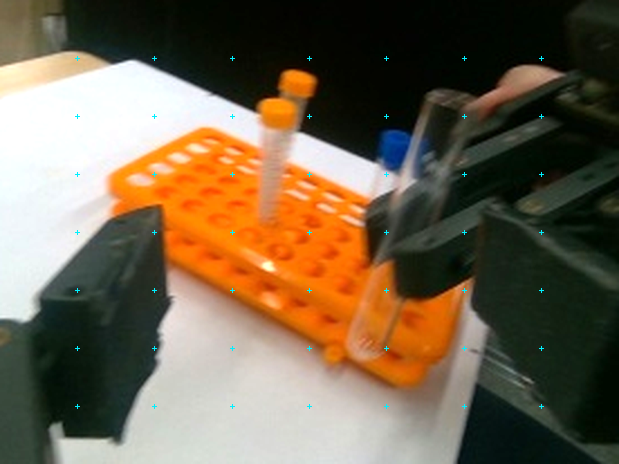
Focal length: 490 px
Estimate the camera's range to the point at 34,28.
About 1627 millimeters
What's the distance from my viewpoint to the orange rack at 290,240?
About 327 millimeters
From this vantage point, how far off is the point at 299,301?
About 307 millimeters
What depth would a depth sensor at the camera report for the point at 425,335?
About 278 millimeters
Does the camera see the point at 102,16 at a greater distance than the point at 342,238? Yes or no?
Yes
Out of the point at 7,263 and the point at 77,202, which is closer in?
The point at 7,263
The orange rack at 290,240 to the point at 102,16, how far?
About 1318 millimeters
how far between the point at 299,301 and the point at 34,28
About 1800 millimeters
